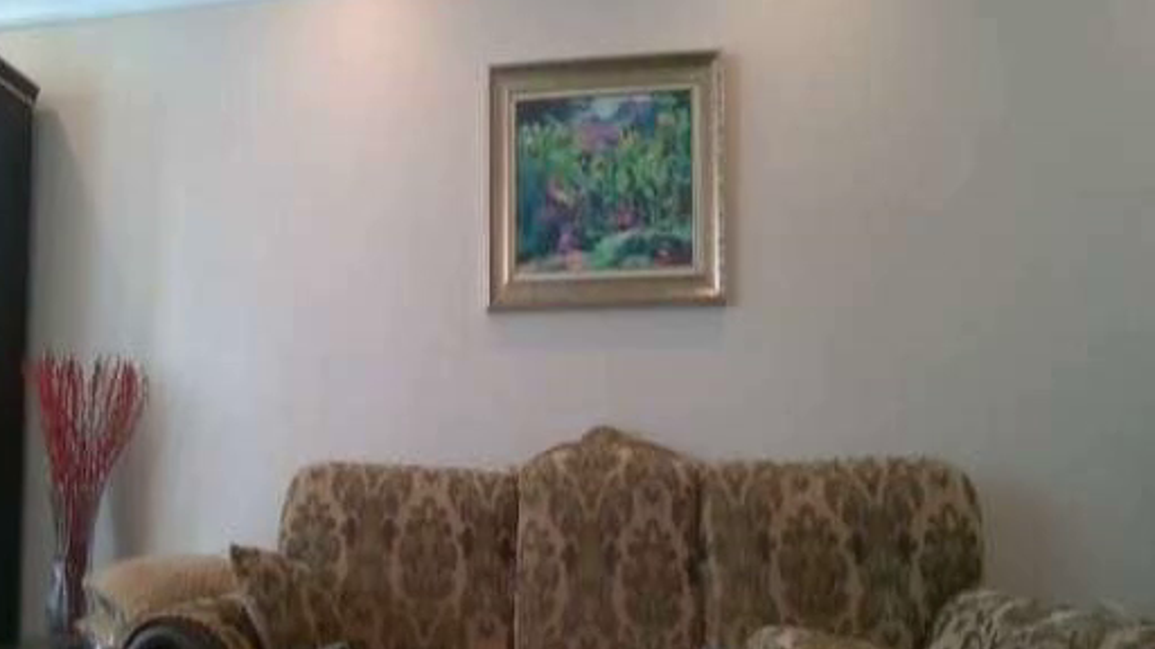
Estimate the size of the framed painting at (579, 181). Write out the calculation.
Physical size: about 77.6 cm
Opposite edges: (490, 183), (723, 179)
Apparent size = sqrt((723 - 490)^2 + (183 - 179)^2) = 233 px
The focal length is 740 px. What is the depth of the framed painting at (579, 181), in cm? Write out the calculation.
Depth = focal length * physical size / apparent size = 740 * 77.6 / 233 = 246.5 cm
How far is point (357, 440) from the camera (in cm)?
256.2
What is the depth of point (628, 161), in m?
2.481
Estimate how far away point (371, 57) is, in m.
2.662
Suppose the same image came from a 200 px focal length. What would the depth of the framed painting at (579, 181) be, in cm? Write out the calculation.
Depth = focal length * physical size / apparent size = 200 * 77.6 / 233 = 66.6 cm
